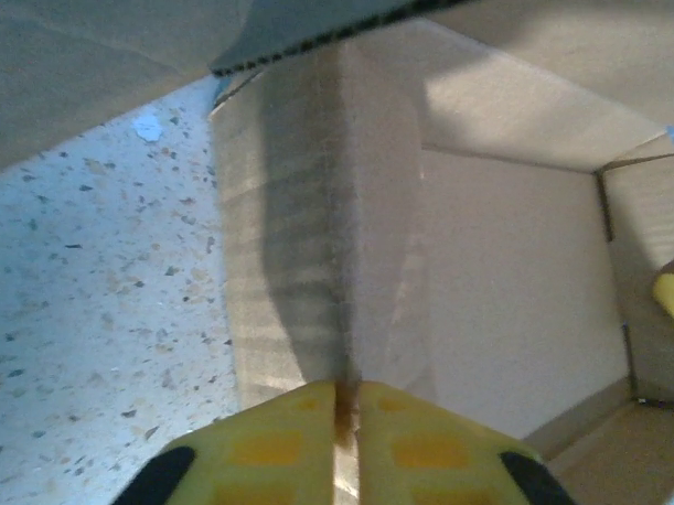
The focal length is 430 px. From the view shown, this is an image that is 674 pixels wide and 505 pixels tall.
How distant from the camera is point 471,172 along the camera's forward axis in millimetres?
203

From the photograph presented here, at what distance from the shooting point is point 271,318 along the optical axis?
108 millimetres

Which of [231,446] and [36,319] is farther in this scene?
[36,319]

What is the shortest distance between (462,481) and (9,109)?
119 millimetres

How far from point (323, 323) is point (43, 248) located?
6.9 centimetres

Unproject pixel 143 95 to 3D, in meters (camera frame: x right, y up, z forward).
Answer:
(-0.054, 0.044, 0.118)

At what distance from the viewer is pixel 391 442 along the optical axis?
0.07 meters

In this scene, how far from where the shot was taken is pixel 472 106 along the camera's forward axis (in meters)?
0.16

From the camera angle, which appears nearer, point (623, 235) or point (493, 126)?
point (493, 126)

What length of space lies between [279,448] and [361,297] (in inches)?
1.49

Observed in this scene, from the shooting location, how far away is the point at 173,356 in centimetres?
11.6

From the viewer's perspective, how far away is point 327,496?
2.16 inches

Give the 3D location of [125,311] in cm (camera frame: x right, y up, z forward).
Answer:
(-5.4, -1.5, 11.0)

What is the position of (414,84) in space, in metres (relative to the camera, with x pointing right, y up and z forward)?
(0.024, 0.052, 0.131)

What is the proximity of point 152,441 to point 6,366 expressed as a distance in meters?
0.04

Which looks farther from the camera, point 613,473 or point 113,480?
point 613,473

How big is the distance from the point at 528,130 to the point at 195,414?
17.8 centimetres

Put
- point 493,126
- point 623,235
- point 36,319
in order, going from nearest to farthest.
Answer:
point 36,319 → point 493,126 → point 623,235

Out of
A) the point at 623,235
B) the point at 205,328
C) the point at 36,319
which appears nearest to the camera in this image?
the point at 36,319

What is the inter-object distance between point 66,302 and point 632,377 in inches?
13.07

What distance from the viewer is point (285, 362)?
105mm

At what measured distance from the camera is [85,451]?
0.10 m

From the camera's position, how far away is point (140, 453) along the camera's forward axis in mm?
108
